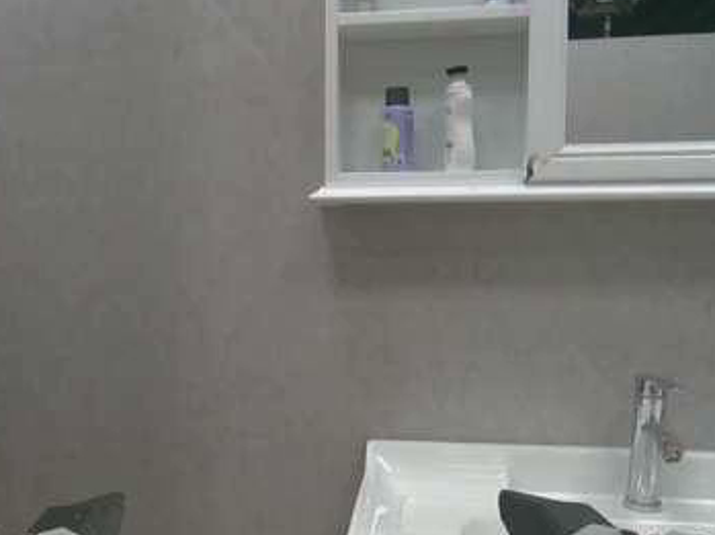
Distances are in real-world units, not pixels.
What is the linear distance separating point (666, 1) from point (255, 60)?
57.9 centimetres

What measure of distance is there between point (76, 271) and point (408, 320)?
54.9cm

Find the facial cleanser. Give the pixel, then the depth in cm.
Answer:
(396, 128), 116.0 cm

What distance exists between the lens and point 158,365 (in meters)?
1.294

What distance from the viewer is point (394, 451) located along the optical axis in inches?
48.64

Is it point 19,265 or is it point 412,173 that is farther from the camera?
point 19,265

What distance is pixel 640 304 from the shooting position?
1.224 meters

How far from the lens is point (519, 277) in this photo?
48.73 inches

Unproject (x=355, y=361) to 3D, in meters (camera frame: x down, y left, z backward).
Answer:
(0.148, 0.005, -1.263)

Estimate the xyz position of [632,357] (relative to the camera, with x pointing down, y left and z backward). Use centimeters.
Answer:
(13.5, -40.1, -122.8)

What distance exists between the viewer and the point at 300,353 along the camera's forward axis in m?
1.271

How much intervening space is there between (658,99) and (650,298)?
283 millimetres

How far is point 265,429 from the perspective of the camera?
4.201 ft

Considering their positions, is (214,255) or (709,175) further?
(214,255)

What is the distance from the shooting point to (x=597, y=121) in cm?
114.1

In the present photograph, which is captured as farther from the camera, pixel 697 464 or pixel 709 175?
pixel 697 464

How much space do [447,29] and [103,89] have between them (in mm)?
545

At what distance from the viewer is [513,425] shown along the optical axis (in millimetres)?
1246
